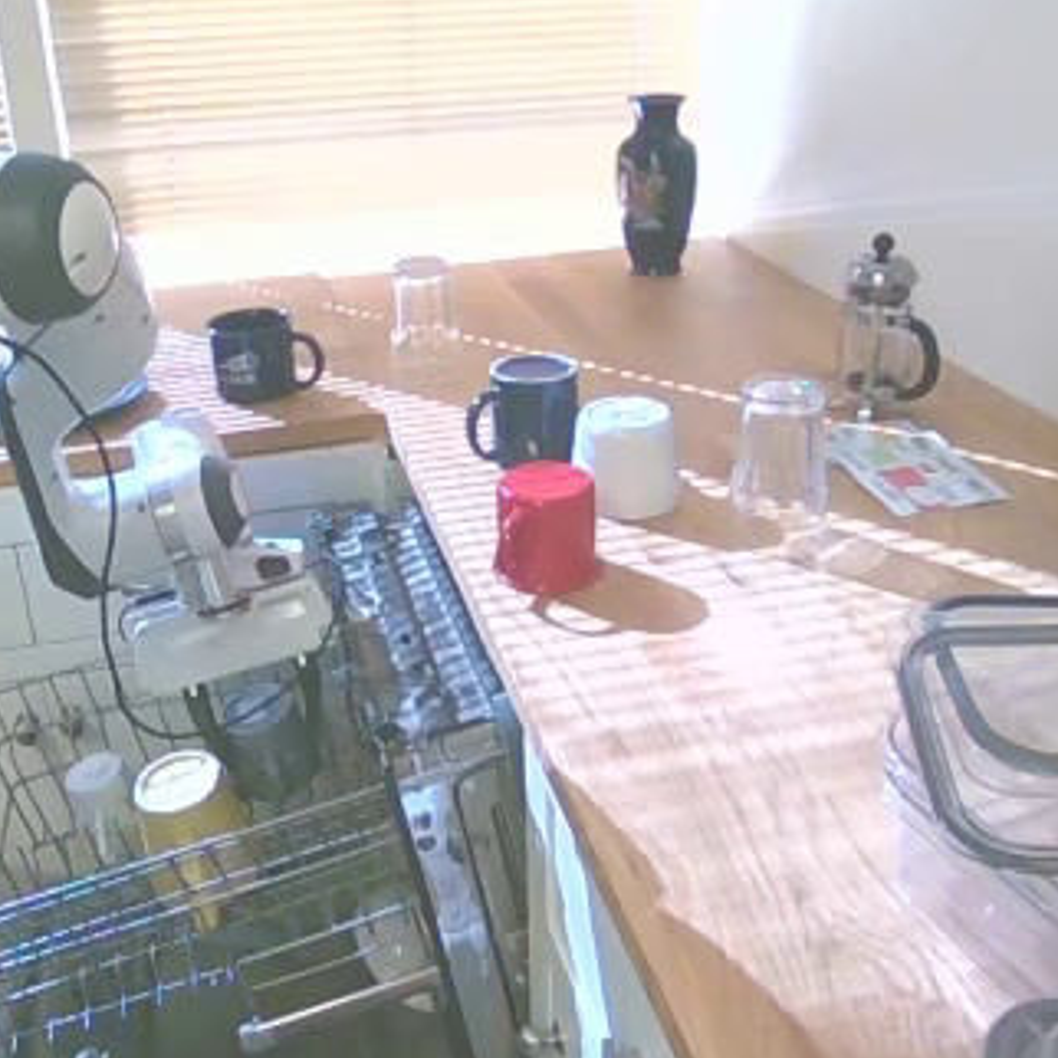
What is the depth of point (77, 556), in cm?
109.0
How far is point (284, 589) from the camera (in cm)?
121.8
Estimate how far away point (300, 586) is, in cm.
121.8
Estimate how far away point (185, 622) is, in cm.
122.7
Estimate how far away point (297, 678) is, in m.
1.246
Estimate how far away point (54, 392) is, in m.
0.951
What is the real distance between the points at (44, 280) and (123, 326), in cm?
18.1
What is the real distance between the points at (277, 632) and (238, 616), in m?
0.041
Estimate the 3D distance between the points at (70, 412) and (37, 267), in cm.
24.8
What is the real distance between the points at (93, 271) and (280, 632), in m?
0.539
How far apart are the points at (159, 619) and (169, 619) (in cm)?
0.9
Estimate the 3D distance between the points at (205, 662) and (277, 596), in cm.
9.6
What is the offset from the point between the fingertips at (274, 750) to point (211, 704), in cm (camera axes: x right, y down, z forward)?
-5.8, -4.9, -2.1
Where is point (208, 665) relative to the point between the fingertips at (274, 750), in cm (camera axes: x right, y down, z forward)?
-5.9, -9.0, -3.4
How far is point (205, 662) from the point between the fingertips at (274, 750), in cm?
11.7
